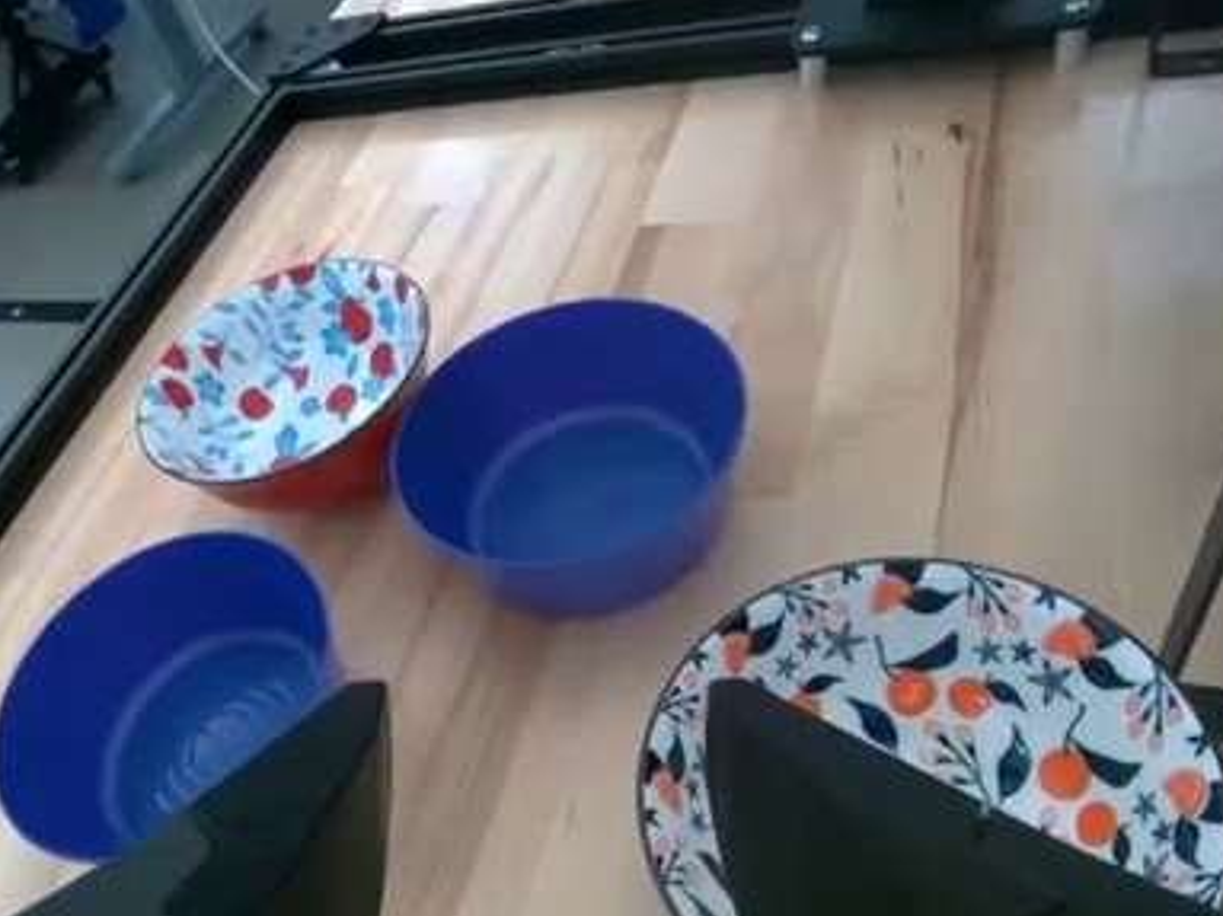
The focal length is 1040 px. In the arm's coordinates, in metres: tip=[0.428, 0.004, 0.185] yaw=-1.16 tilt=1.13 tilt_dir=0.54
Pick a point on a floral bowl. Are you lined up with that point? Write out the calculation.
Floral bowl: at (949, 738)
Where the gripper would land, going straight down: below the picture
Error right in the picture ≈ 0.076 m
Error up in the picture ≈ 0.090 m
Picture right, in the arm's axes = (cos(yaw), sin(yaw)) = (cos(-1.16), sin(-1.16)) = (0.399, -0.917)
Picture up, in the arm's axes = (-sin(yaw), cos(yaw)) = (0.917, 0.399)
Move = error right * picture right + error up * picture up = 0.076 * (0.399, -0.917) + 0.090 * (0.917, 0.399) = (0.113, -0.034) m
Target = tip + move = (0.428, 0.004) + (0.113, -0.034) = (0.541, -0.030) m
Distance to move = sqrt(0.113^2 + (-0.034)^2) = 0.118 m
Lined up (within 0.02 m)? 0.118 >= 0.02, so no
